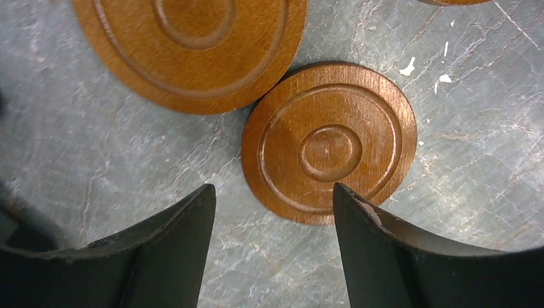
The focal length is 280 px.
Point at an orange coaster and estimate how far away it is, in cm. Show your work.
Pixel: (331, 131)
Opposite edges: (245, 176), (410, 108)
Size in pixels = √((410 − 245)² + (176 − 108)²) = 178 px
True size ≈ 10.8 cm
Distance from the camera = focal length × true size ÷ size in pixels = 280 × 10.8 ÷ 178 = 17.0 cm
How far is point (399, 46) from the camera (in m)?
0.15
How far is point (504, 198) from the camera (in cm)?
21.1
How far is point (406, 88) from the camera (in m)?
0.17
